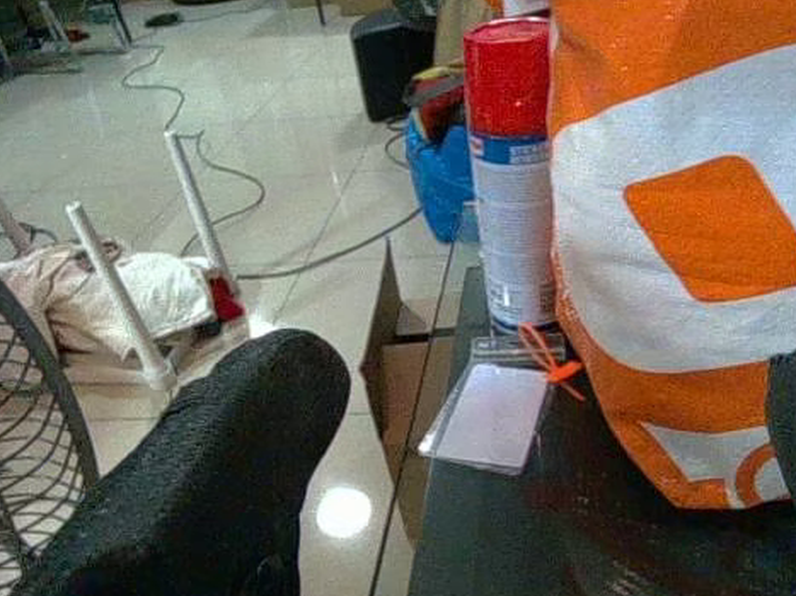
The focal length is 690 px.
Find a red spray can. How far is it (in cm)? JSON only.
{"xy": [512, 169], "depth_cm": 38.0}
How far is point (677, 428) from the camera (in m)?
0.31
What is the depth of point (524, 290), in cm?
42.9
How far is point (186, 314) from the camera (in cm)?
129.6
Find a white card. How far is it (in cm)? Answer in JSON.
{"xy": [491, 419], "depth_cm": 39.5}
